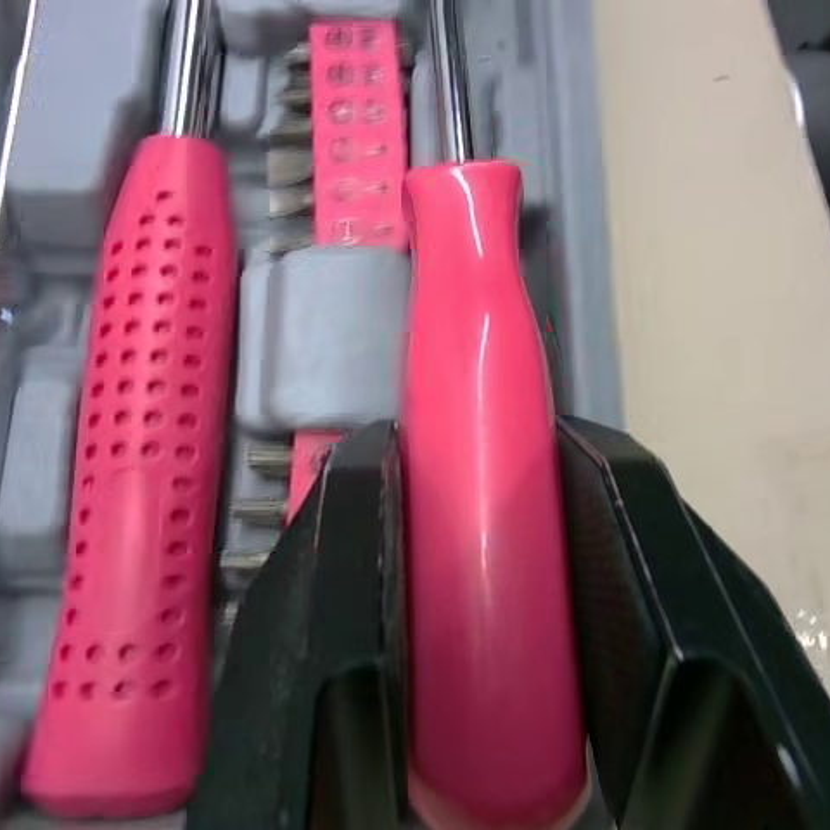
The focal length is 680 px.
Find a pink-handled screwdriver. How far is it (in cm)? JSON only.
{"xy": [118, 735], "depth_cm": 8.7}
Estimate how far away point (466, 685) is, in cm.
7.1
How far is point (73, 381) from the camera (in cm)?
11.0
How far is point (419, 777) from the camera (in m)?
0.071
